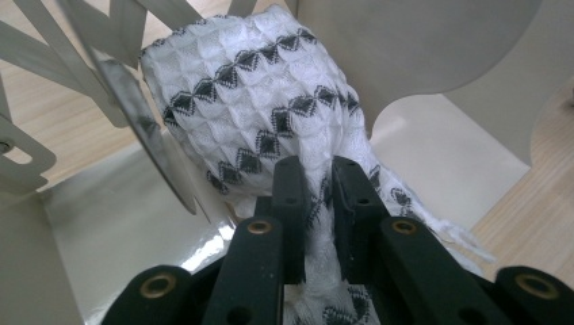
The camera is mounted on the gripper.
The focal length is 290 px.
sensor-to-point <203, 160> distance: 11.4 centimeters
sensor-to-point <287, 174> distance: 9.2 centimeters
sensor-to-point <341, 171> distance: 9.4 centimeters
